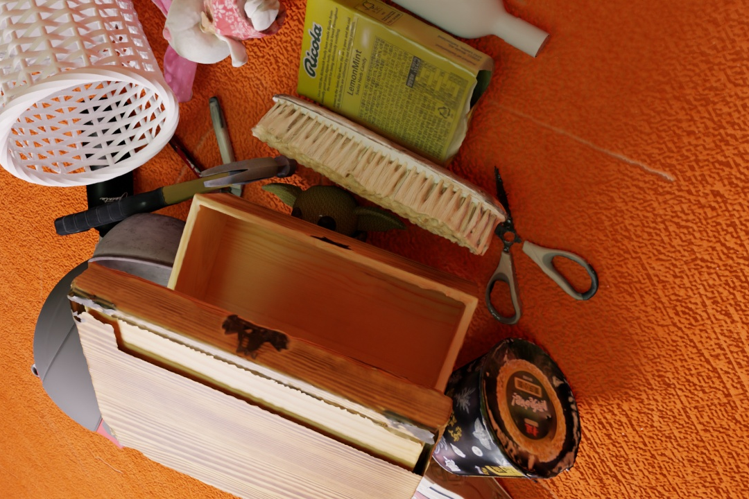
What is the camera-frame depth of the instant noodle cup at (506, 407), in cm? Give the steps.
Opposite edges: (440, 438), (580, 437)
Physical size parallel to the image plane ≈ 14.4 cm
Size in pixels = √((580 - 440)² + (438 - 437)²) = 140 px
Focal length ≈ 640 px
Distance from the camera = focal length × physical size / size in pixels = 640 × 14.4 / 140 = 65.8 cm
